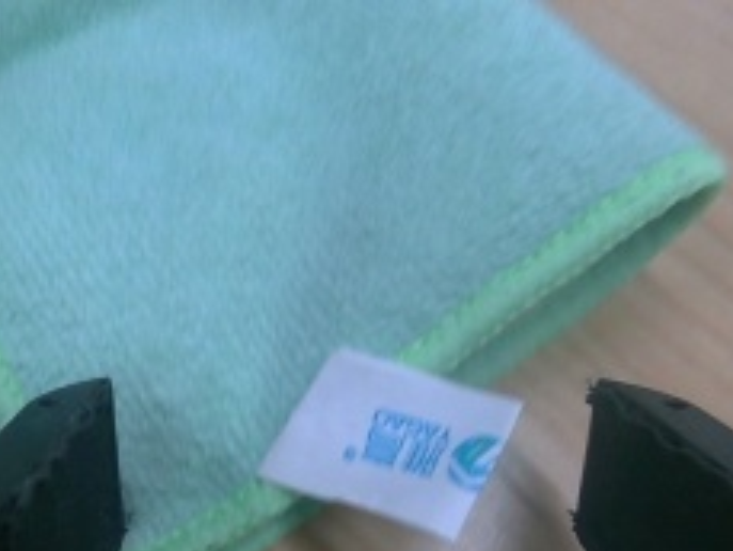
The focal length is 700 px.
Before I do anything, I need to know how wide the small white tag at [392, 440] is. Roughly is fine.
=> 3cm
